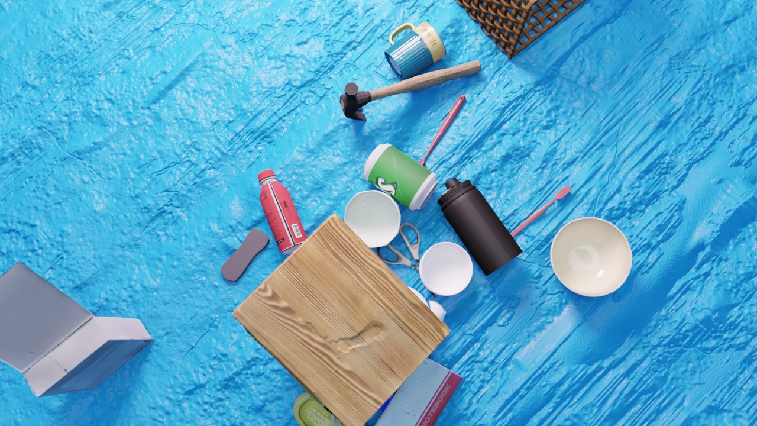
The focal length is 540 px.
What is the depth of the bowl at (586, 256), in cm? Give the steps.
Opposite edges: (549, 256), (632, 256)
Actual size across the line of sight ≈ 16.1 cm
Size in the image = 632 - 549 = 83 px
Depth = focal length × actual size / size in the image = 540 × 16.1 / 83 = 104.7 cm
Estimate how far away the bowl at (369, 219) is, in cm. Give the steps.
Opposite edges: (353, 196), (395, 237)
Actual size across the line of sight ≈ 11.8 cm
Size in the image = √((395 - 353)² + (237 - 196)²) = 59 px
Depth = focal length × actual size / size in the image = 540 × 11.8 / 59 = 108.0 cm
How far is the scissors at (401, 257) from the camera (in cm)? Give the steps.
Opposite edges: (406, 222), (418, 274)
Actual size across the line of sight ≈ 10.8 cm
Size in the image = √((418 - 406)² + (274 - 222)²) = 53 px
Depth = focal length × actual size / size in the image = 540 × 10.8 / 53 = 110.0 cm
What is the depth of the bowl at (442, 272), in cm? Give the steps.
Opposite edges: (418, 269), (473, 269)
Actual size across the line of sight ≈ 10.9 cm
Size in the image = 473 - 418 = 55 px
Depth = focal length × actual size / size in the image = 540 × 10.9 / 55 = 107.0 cm
